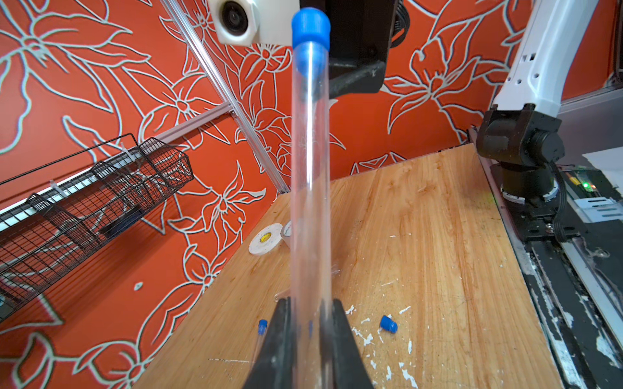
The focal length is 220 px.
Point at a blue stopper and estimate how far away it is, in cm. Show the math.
Position in the image: (310, 18)
Endpoints: (291, 27), (330, 29)
Span in the image = sqrt((330 - 291)^2 + (29 - 27)^2) = 39 px
Actual span ≈ 1.5 cm
Distance = focal length * actual span / span in the image = 220 * 1.5 / 39 = 8.5 cm
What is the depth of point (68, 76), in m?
0.499
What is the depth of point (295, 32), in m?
0.085
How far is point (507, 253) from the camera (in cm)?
31.3
